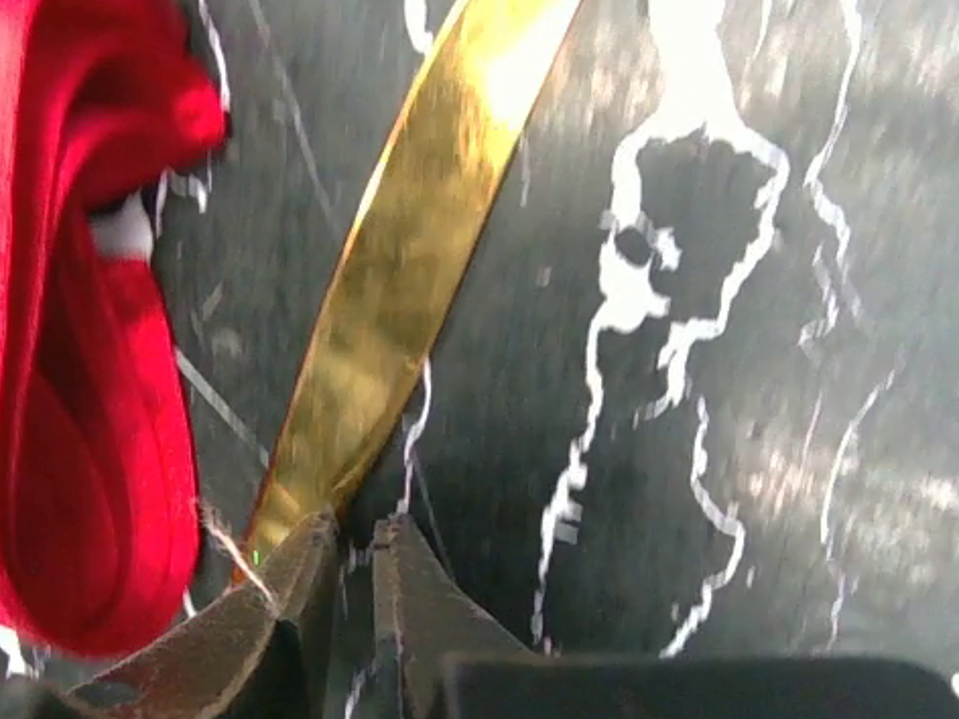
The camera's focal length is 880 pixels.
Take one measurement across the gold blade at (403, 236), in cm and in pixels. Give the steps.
Physical size ~ 1.9 cm
Edge pixels: (358, 217), (466, 263)
Size in pixels = sqrt((466 - 358)**2 + (263 - 217)**2) = 117 px
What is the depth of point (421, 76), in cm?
13.3
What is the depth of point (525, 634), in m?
0.151
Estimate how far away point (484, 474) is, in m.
0.146
